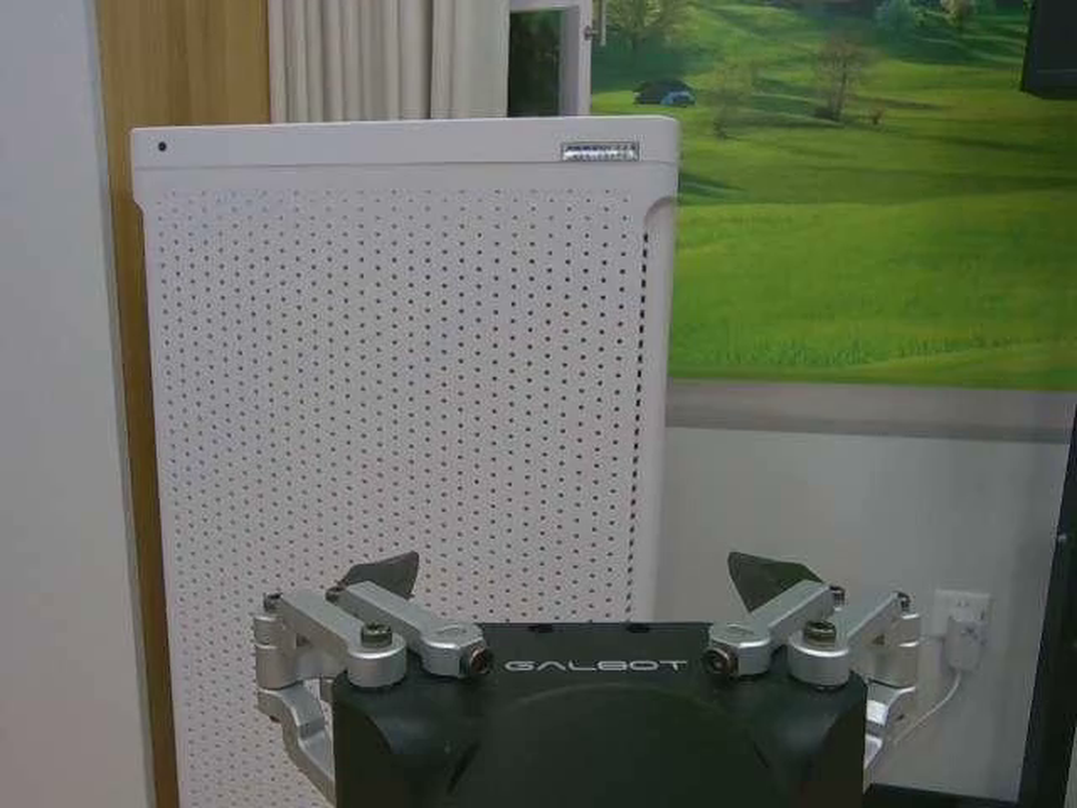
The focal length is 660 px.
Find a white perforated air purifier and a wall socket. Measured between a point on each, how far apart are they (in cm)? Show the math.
White perforated air purifier: pixel (409, 315), depth: about 64.5 cm
Wall socket: pixel (970, 606), depth: about 109.3 cm
Difference across the image: about 94.2 cm
Depth difference = 109.3 - 64.5 = 44.8 cm
Total distance = sqrt(difference across the image^2 + depth difference^2) = sqrt(94.2^2 + 44.8^2) = 104.3 cm
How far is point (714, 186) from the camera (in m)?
1.073
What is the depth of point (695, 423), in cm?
113.6
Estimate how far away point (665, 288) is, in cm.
61.5
